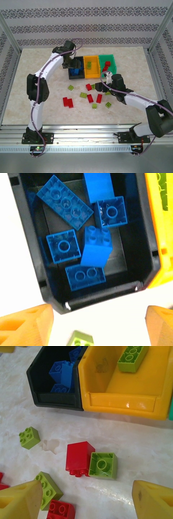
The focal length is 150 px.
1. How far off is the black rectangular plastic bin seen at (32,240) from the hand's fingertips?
8.3cm
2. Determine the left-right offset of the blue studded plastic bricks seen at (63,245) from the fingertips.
Left: 4.2cm
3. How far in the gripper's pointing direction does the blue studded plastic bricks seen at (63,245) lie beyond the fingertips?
8.7cm
